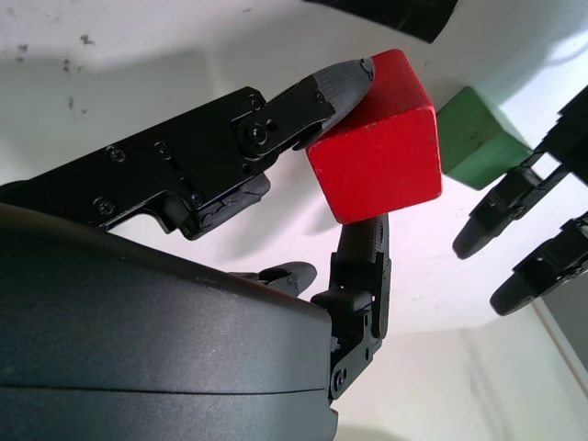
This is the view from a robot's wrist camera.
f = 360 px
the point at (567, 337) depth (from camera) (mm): 803
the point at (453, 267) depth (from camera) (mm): 465
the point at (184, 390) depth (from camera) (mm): 61
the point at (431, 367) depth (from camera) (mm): 754
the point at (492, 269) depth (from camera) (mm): 493
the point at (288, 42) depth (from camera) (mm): 194
